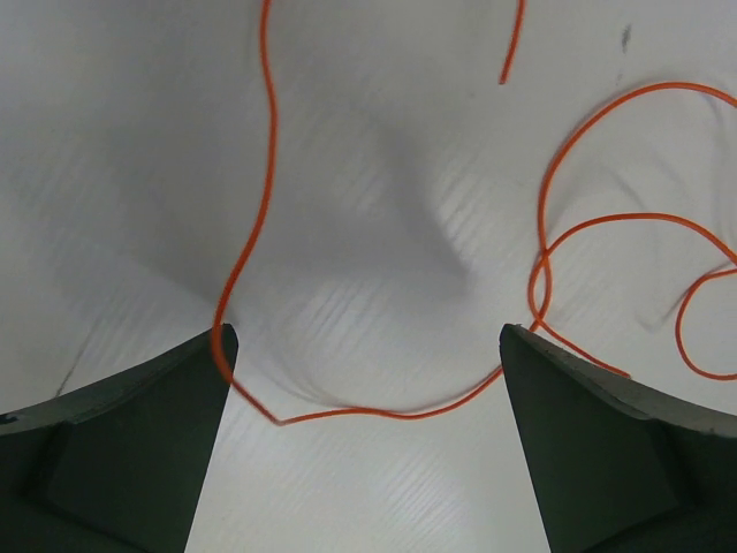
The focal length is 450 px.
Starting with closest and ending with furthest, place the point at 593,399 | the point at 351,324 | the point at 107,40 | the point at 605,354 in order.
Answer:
the point at 593,399
the point at 107,40
the point at 351,324
the point at 605,354

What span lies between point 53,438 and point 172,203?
0.085 metres

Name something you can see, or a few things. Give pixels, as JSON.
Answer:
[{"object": "loose orange strand", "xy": [273, 127]}]

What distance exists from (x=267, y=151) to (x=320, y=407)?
99 mm

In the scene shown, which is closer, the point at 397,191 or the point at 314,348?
the point at 397,191

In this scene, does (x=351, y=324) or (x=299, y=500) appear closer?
(x=351, y=324)

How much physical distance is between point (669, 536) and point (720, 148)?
148 mm

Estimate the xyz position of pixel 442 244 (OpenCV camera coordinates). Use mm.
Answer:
(25, -13, 157)

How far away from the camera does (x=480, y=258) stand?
6.36 inches

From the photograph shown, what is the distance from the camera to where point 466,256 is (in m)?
0.160

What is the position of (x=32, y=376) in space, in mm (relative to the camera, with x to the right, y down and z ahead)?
(-114, 31, 151)

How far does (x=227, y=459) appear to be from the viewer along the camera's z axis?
182 millimetres

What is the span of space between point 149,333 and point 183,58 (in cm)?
8.7

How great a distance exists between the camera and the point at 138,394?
0.088m

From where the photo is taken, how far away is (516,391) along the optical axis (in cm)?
13.6

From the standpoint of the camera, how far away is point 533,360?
121 millimetres

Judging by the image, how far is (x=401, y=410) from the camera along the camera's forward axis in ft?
0.611

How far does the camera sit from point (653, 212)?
6.53 inches
